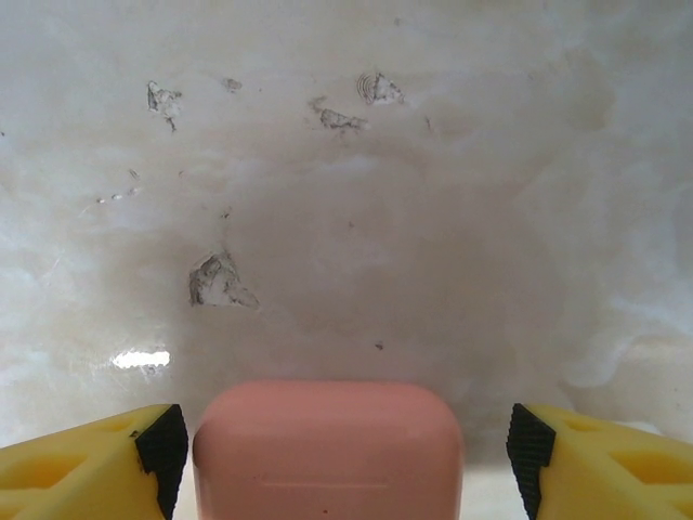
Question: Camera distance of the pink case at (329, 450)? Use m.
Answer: 0.084 m

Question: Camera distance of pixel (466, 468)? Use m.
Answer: 0.106 m

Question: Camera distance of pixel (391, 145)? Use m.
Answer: 0.092 m

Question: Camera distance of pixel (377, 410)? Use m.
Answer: 0.088 m

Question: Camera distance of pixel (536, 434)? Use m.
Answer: 0.081 m

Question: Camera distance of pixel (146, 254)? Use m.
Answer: 0.098 m

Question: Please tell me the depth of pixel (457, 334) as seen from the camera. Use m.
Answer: 0.100 m

